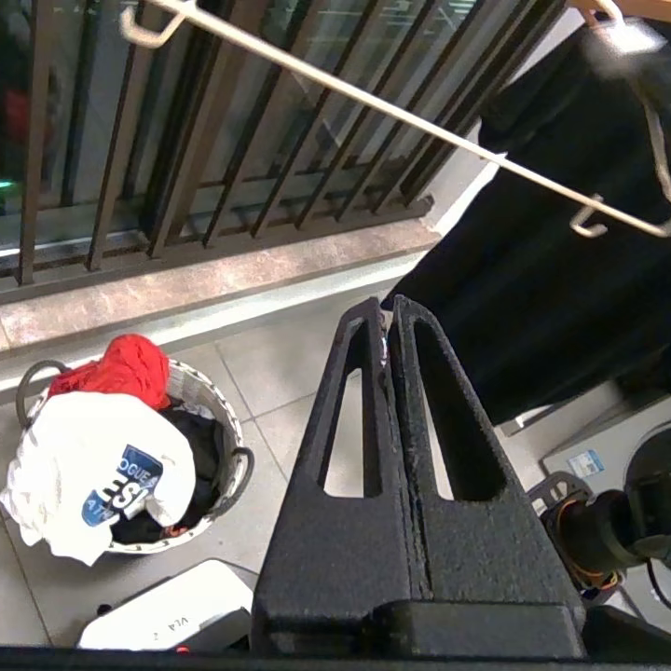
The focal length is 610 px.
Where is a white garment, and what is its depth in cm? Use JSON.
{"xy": [101, 467], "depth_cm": 93.4}
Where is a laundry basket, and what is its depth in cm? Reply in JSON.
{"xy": [192, 388], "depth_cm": 120.6}
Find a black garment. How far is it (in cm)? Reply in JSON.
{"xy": [565, 308], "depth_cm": 94.0}
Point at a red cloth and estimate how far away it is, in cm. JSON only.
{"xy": [130, 371], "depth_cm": 110.1}
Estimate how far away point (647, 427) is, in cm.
161.9
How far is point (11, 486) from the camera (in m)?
0.94
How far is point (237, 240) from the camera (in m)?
1.42
